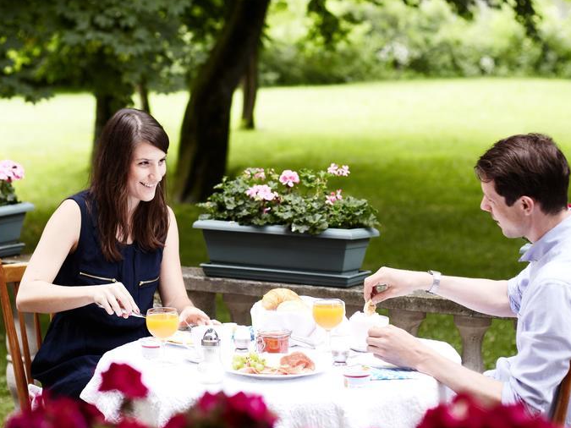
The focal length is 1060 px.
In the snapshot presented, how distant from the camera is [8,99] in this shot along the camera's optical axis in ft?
23.5

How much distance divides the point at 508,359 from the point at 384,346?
1.13 ft

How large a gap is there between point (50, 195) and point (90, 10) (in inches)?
278

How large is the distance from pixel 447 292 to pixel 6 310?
4.63 feet

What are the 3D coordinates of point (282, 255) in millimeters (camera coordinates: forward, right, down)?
(3896, -13, 152)

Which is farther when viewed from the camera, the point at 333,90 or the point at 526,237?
the point at 333,90

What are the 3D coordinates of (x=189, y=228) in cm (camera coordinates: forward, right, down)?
(1135, -103, 16)

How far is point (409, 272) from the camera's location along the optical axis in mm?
3254

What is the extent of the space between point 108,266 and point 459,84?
22.1 meters

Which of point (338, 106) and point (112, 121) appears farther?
point (338, 106)

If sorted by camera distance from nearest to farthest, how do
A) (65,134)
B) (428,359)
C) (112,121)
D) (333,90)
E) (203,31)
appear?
(428,359), (112,121), (203,31), (65,134), (333,90)

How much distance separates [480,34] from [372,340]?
25.2m

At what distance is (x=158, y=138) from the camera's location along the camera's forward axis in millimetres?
3431

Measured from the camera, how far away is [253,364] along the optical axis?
8.91 ft

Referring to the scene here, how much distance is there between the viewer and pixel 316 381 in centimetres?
267

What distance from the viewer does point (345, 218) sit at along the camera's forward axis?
3.85 meters

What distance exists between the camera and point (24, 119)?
22.5 metres

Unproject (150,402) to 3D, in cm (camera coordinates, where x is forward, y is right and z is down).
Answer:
(263, -33, 46)

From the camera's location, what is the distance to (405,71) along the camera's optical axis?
26757 mm

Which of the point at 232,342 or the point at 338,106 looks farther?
the point at 338,106

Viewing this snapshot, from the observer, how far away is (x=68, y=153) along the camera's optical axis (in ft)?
58.4

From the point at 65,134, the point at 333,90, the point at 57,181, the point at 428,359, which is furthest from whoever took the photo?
the point at 333,90

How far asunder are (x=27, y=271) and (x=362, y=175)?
453 inches
